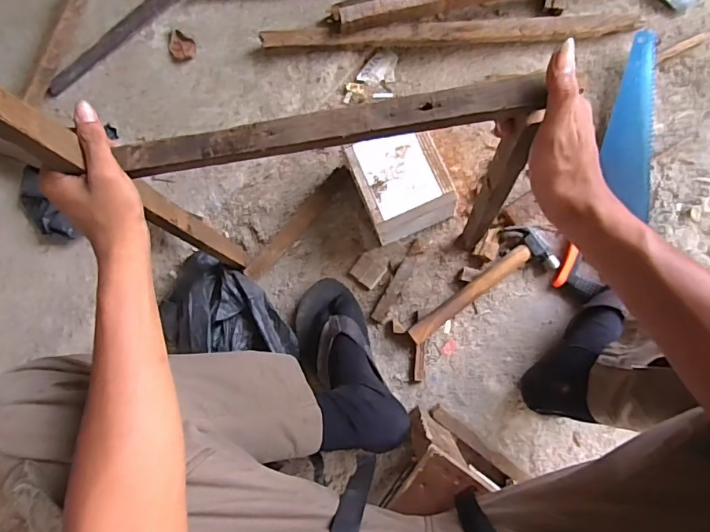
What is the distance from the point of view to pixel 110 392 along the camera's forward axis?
0.34 metres

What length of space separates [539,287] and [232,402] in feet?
1.61

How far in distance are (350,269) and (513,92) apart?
0.45 meters

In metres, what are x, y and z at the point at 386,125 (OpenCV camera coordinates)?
(0.024, -0.109, 0.374)

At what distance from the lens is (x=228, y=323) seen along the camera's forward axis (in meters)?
0.74

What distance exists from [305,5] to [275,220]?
0.37 m

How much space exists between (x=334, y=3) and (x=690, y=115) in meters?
0.58

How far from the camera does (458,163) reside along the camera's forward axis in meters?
0.78

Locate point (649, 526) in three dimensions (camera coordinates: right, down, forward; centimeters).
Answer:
(21.6, 19.3, 36.8)

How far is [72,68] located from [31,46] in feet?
0.35

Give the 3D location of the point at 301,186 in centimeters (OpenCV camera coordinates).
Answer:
(-9.2, -13.4, 80.0)

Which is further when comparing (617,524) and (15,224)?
(15,224)

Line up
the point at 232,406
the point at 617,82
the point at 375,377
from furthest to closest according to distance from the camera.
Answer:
the point at 617,82 > the point at 375,377 > the point at 232,406

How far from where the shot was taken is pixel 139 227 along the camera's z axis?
40.0 centimetres

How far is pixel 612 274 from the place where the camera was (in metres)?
0.36

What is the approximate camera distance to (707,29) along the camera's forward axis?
2.517ft

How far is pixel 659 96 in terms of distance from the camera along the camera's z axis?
767mm

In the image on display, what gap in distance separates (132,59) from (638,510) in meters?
0.93

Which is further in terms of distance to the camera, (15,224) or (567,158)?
(15,224)

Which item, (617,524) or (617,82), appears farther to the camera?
(617,82)

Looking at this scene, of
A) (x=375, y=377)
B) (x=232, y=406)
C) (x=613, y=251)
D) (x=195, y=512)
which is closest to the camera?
(x=613, y=251)

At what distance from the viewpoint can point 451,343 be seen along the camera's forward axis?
2.469ft

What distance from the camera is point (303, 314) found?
763mm
